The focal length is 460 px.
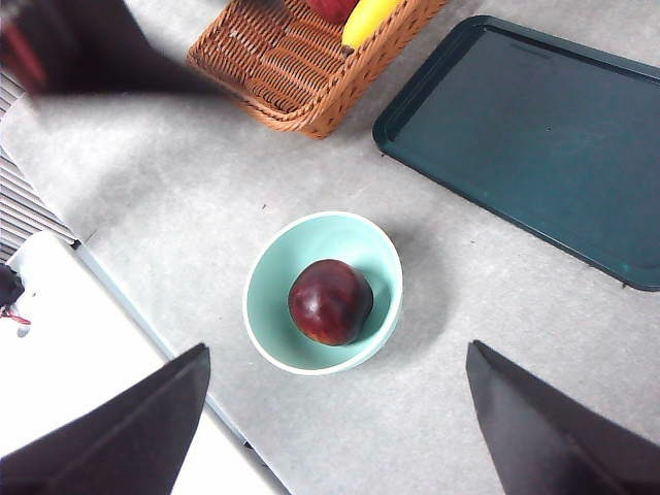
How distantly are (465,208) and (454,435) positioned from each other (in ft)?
0.554

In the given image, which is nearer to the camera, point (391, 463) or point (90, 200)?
point (391, 463)

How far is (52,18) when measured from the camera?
26.5 cm

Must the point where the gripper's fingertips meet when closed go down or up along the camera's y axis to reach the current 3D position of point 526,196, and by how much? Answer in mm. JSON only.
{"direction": "up", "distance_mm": 67}

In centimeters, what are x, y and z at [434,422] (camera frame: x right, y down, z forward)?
(6.5, 11.9, 31.5)

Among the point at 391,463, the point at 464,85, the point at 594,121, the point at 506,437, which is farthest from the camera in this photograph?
the point at 464,85

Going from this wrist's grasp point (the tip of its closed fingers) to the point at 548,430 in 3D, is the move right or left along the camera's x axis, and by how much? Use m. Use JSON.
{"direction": "right", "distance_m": 0.036}

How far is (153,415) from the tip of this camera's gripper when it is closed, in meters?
0.049

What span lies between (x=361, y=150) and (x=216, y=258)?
0.555ft

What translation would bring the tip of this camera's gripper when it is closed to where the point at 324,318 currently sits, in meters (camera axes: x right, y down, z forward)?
(-0.010, 0.019, 0.188)

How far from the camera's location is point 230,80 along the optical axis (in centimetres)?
50.1

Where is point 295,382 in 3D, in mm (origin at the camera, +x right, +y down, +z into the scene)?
(-33, 106, 361)

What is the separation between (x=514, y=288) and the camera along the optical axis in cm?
33.2

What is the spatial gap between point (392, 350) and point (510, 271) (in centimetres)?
10.4

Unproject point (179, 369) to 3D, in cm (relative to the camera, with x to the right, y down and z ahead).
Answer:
(-3.5, 2.8, 10.4)

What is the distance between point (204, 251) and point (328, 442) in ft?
0.698

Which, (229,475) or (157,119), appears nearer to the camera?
(229,475)

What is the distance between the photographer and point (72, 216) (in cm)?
53.0

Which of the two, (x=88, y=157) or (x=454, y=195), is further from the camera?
(x=88, y=157)

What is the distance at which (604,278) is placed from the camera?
0.315 metres

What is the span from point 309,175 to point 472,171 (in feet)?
0.489

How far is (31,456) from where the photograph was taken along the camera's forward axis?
0.073 metres

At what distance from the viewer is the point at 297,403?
35.3 centimetres

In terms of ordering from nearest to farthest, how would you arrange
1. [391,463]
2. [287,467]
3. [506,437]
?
[506,437]
[391,463]
[287,467]

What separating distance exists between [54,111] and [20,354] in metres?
0.340

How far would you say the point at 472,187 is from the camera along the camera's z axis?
1.214 ft

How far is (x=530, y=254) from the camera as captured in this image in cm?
33.8
